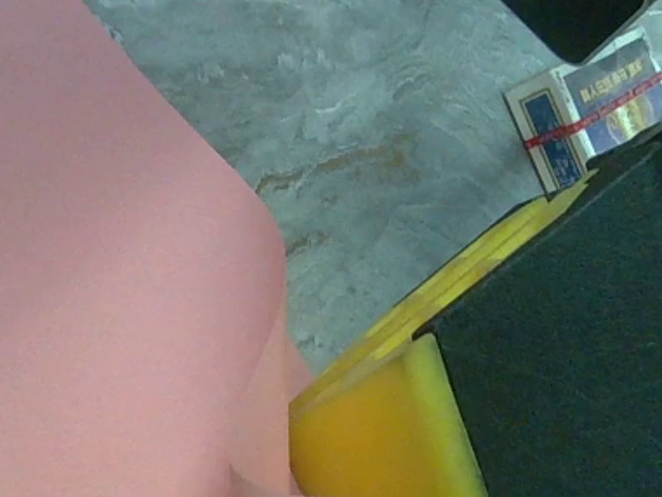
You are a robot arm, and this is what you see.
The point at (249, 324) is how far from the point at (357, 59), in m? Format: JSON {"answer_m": 0.081}
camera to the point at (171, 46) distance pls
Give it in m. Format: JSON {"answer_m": 0.155}
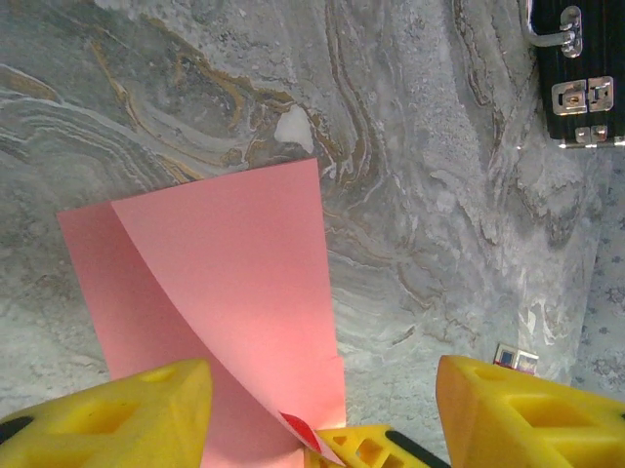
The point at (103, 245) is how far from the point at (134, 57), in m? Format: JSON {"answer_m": 0.060}
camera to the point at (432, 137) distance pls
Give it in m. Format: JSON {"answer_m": 0.235}
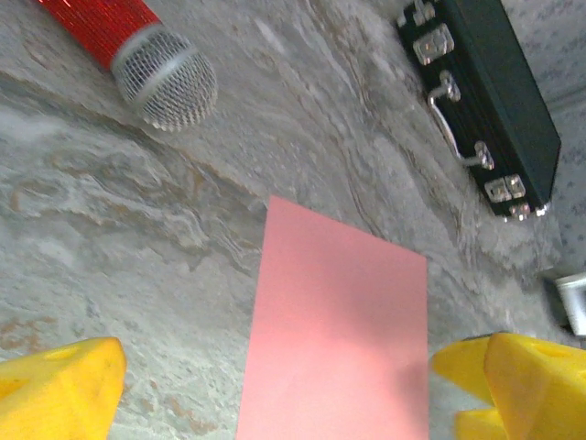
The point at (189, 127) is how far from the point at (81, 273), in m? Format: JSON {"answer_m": 0.108}
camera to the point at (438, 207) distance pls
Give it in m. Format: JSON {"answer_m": 0.406}
